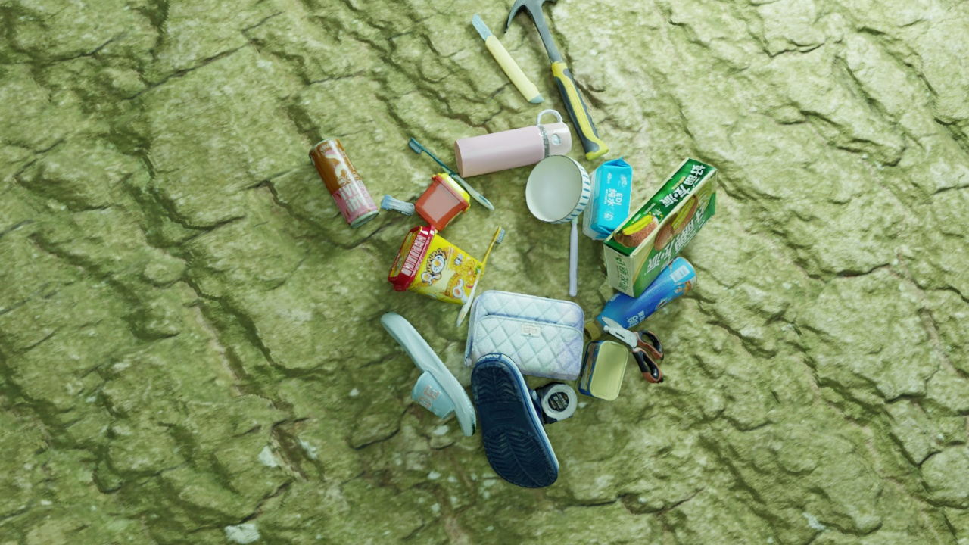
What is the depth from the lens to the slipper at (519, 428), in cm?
114.9
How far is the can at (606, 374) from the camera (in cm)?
117.9
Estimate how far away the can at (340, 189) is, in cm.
116.4
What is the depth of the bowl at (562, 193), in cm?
119.8
